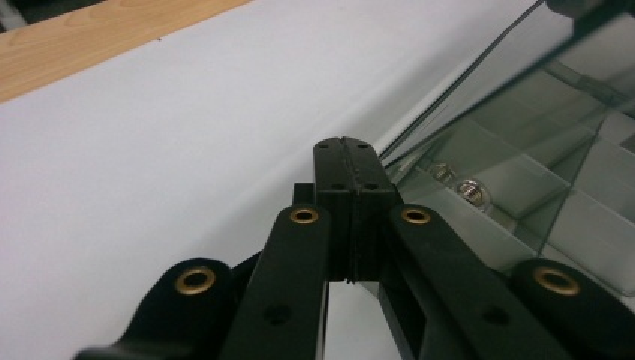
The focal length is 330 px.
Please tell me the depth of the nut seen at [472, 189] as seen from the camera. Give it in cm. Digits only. 19.0
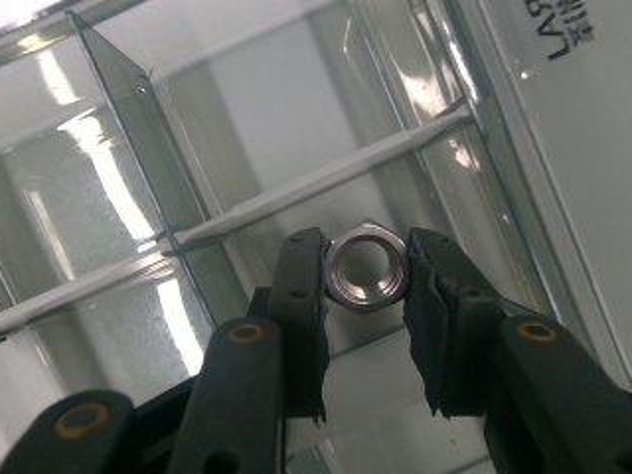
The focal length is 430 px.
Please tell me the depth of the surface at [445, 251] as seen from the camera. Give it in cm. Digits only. 8.9
